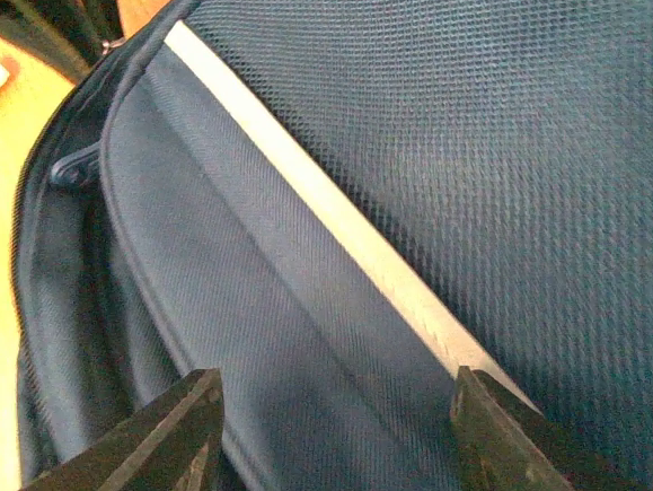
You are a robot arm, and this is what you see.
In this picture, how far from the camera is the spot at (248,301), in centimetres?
11.8

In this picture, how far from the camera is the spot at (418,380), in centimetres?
10.1

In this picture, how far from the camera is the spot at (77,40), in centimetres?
19.0

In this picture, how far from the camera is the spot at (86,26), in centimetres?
19.0

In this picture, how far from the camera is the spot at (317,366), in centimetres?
11.0

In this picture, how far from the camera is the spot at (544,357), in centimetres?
9.3

